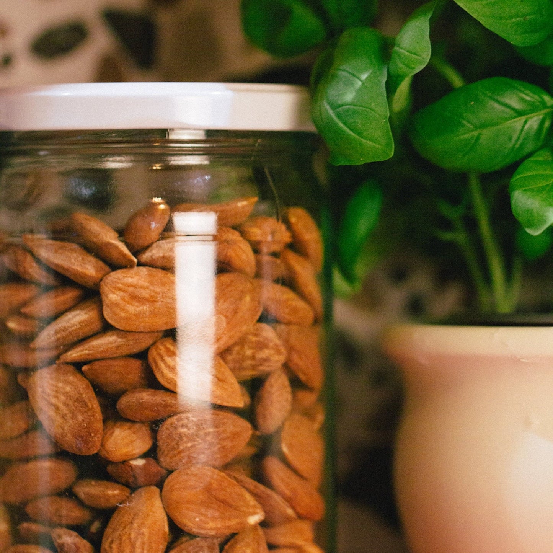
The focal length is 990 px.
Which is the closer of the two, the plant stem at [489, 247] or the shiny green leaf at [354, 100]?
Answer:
shiny green leaf
